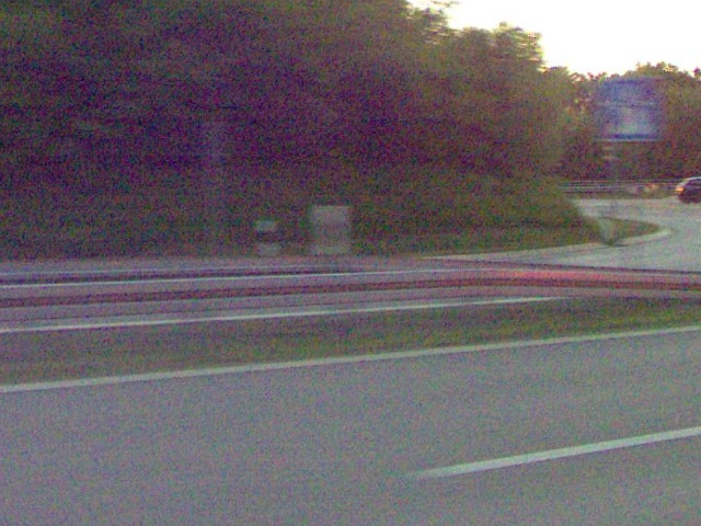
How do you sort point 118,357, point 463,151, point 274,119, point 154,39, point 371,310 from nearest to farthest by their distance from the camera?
1. point 118,357
2. point 371,310
3. point 154,39
4. point 274,119
5. point 463,151

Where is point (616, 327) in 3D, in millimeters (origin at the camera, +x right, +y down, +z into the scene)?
(3177, 731, 14302)

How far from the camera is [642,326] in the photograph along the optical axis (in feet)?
47.9

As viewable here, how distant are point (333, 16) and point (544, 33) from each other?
16075mm

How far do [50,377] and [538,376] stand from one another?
4.40m

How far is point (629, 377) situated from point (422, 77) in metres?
21.3

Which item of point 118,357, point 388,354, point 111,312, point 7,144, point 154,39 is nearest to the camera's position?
point 111,312

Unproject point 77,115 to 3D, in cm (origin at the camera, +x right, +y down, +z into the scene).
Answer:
(-667, -344, 2557)

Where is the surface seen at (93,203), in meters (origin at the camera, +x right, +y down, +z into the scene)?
(-5.96, -1.31, 24.52)

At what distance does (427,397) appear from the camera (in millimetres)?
9039

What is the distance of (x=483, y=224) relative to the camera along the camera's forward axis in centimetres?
3226

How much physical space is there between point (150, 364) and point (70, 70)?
16.8 metres

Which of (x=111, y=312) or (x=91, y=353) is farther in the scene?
(x=91, y=353)

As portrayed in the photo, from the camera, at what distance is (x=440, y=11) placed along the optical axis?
41014mm

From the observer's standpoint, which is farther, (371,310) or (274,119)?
(274,119)

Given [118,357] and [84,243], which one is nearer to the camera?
[118,357]

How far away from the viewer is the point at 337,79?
29.2 metres

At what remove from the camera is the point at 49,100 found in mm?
24279

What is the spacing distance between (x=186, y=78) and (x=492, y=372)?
55.8ft

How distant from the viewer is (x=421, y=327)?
13.8 metres

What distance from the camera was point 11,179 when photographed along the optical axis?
23.0 m

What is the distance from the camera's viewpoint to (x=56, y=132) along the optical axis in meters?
25.4

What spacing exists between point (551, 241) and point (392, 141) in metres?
5.65
